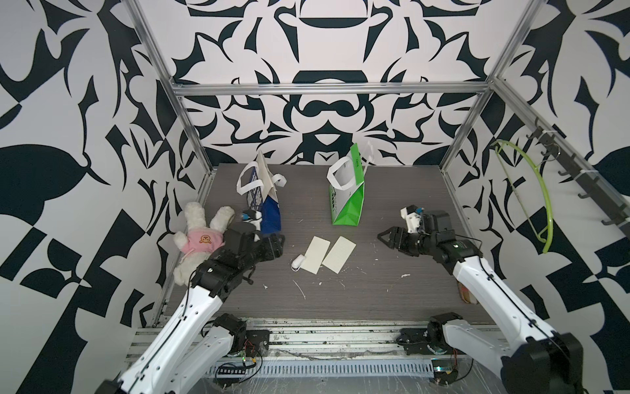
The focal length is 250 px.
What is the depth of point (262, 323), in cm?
81.4
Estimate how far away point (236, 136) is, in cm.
113.0
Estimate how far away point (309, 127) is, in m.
1.106
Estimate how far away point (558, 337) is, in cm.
40.5
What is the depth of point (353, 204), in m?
0.949
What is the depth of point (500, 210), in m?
0.902
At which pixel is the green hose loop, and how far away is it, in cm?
(539, 237), 71.2 cm
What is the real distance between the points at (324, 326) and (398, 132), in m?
0.854
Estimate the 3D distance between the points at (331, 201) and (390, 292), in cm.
40.9
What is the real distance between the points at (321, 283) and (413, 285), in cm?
32.1
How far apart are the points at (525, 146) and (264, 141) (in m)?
0.984
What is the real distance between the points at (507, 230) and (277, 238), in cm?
79.8
